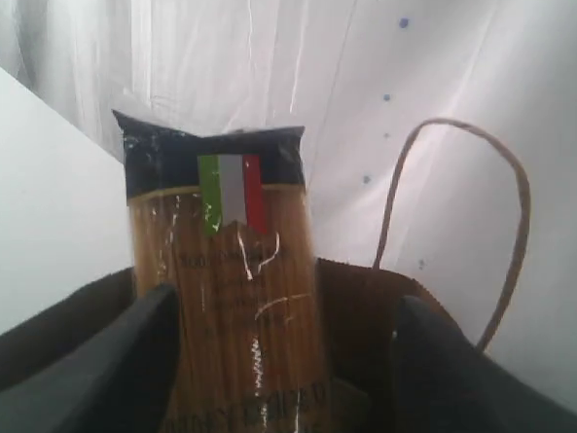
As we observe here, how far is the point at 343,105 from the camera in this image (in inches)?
23.62

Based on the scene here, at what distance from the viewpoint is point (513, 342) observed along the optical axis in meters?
0.540

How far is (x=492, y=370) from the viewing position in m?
0.085

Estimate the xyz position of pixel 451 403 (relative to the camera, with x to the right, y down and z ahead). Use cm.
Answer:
(2.8, 3.2, 8.4)

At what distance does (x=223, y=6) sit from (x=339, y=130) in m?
0.265

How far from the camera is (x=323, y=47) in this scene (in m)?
0.593

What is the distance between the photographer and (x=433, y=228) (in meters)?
0.566

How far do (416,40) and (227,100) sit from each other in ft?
1.116

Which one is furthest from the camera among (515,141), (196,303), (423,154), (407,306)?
(423,154)

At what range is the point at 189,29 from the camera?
2.517ft

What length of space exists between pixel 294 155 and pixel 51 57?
1.134m

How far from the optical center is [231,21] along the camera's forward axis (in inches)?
27.31

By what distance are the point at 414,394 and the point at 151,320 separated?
5.7cm

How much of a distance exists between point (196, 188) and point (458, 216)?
0.408 m

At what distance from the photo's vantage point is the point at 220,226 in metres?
0.201

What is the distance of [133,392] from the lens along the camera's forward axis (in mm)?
87

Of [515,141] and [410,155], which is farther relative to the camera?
[410,155]

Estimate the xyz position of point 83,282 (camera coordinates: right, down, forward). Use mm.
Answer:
(-234, 75, 553)

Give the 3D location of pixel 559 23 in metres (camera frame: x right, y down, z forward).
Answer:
(0.231, -0.164, 0.407)

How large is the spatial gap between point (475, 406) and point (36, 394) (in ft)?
0.214

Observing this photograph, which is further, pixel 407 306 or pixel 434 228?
pixel 434 228

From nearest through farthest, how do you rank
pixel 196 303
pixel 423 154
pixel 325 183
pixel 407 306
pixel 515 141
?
pixel 407 306 → pixel 196 303 → pixel 515 141 → pixel 423 154 → pixel 325 183

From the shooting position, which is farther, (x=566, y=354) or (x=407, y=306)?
(x=566, y=354)
